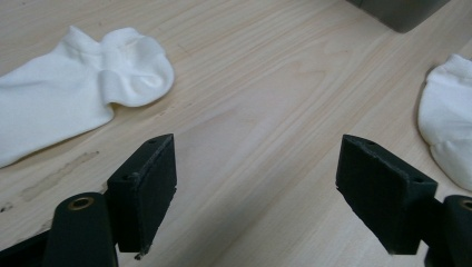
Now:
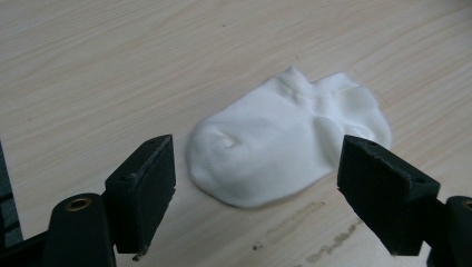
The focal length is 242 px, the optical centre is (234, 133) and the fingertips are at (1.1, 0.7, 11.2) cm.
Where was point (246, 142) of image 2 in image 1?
out of view
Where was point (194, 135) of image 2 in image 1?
out of view
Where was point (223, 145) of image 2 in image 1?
out of view
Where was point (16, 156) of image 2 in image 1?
out of view
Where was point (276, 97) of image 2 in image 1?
[63, 60]
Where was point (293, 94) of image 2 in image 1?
[78, 53]
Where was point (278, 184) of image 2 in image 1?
[33, 137]
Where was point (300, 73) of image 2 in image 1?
[81, 32]
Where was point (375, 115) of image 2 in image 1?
[160, 60]
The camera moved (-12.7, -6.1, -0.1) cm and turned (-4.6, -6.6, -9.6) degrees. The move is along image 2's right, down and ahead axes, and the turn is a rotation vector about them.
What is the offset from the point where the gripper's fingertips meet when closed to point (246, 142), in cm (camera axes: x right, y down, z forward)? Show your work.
Match in image 1: out of view, so can't triangulate
Estimated depth ≈ 15.1 cm
Right of the camera = (x − centre x) × depth / focal length = (246 − 234) × 15.1 / 242 = 0.7 cm
Down from the camera = (y − centre y) × depth / focal length = (142 − 133) × 15.1 / 242 = 0.6 cm
From the fingertips = (right, down, depth) − fingertips = (0.7, 0.6, 15.1) − (1.1, 0.7, 11.2) = (-0.4, -0.1, 3.9) cm
Between the fingers? no
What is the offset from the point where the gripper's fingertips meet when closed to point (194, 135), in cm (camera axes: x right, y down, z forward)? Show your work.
Match in image 1: out of view, so can't triangulate
Estimated depth ≈ 16.5 cm
Right of the camera = (x − centre x) × depth / focal length = (194 − 234) × 16.5 / 242 = -2.7 cm
Down from the camera = (y − centre y) × depth / focal length = (135 − 133) × 16.5 / 242 = 0.1 cm
From the fingertips = (right, down, depth) − fingertips = (-2.7, 0.1, 16.5) − (1.1, 0.7, 11.2) = (-3.8, -0.6, 5.3) cm
Between the fingers? no
